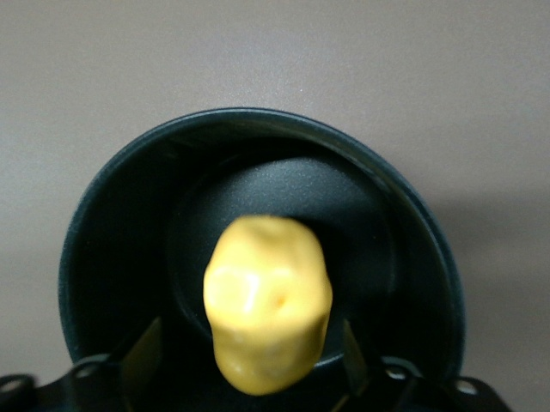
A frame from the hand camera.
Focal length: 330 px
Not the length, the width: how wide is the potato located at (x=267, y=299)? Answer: 5.7 centimeters
